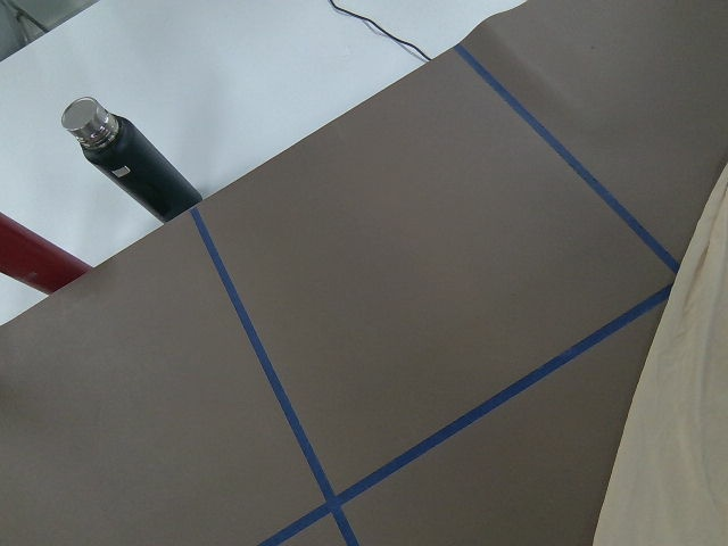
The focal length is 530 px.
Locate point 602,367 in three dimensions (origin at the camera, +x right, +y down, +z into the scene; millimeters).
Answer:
(223, 86, 496)

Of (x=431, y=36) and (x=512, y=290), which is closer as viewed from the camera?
(x=512, y=290)

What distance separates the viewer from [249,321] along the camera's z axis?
1.956 feet

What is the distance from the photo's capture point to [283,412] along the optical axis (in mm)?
546

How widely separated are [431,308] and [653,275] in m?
0.218

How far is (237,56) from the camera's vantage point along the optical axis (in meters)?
0.916

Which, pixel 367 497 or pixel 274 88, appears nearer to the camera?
pixel 367 497

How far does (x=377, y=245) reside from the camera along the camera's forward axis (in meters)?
0.598

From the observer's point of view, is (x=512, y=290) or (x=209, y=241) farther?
(x=209, y=241)

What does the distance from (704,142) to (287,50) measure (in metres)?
0.642

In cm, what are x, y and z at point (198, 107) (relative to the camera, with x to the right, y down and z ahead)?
(-27.9, -28.4, 89.0)

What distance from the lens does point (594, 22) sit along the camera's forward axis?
2.134ft

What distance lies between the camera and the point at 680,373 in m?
0.477

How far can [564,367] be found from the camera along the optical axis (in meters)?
0.503

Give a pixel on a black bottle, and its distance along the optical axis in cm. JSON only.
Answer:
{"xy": [131, 159], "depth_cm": 63.6}

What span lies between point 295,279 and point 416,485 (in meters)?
0.256

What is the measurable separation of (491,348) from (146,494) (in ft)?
1.258

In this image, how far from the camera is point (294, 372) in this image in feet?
1.841
